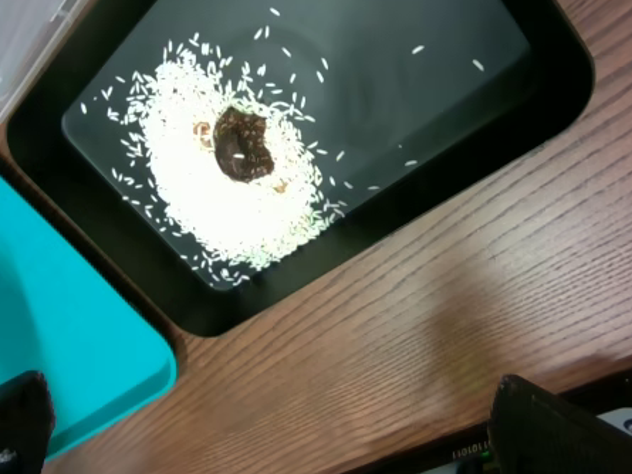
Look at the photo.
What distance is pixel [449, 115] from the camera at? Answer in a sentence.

That's 25.4 cm.

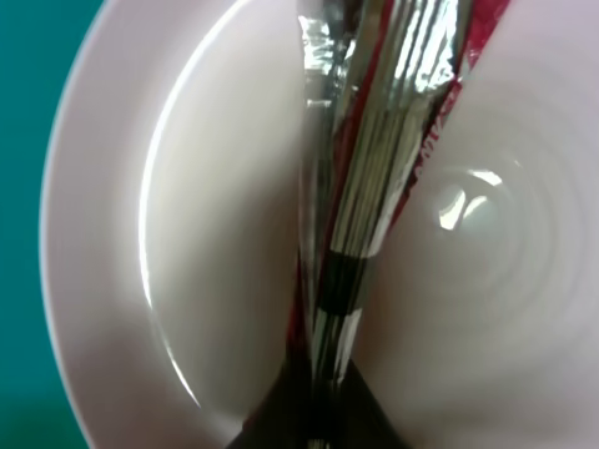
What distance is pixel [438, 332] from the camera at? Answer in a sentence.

That's 9.7 cm.

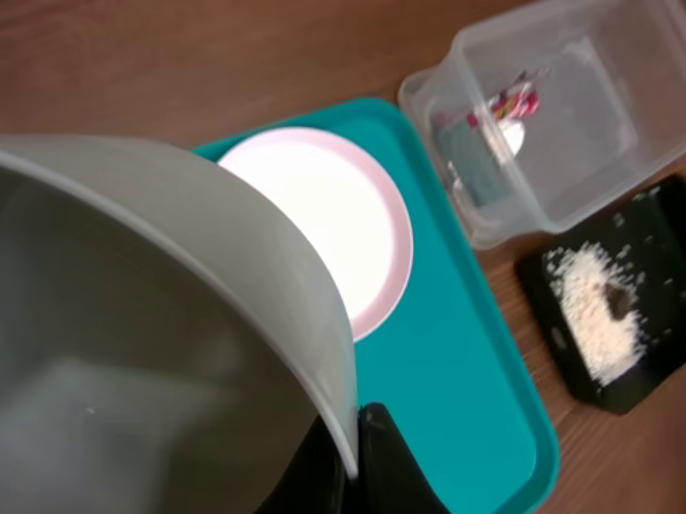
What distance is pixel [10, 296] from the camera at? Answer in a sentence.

That's 12.1 cm.

